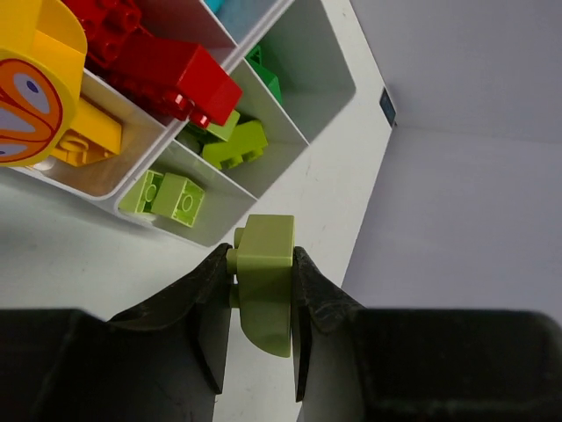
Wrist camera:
Prompt: depth from camera for the tray located at (351, 83)
Answer in centimeters.
Response: 23.7 centimeters

Prompt: Which of the lime brick located at (265, 299) and point (144, 250) is at the front, depth-wise?
Response: The lime brick located at (265, 299)

Prompt: Now determine: point (83, 54) or point (210, 394), which is farther from the camera?
Response: Point (83, 54)

Prompt: What is the distance between the camera and point (270, 284)? Answer in centimeters.
Response: 12.7 centimeters

Prompt: Please compute the straight-line distance between the tray located at (351, 83) and the lime brick located at (265, 299). Answer in centimeters.
Response: 17.1 centimeters

Prompt: Compare the depth of point (64, 24) and point (111, 251); which is closer to the camera?
Response: Point (64, 24)

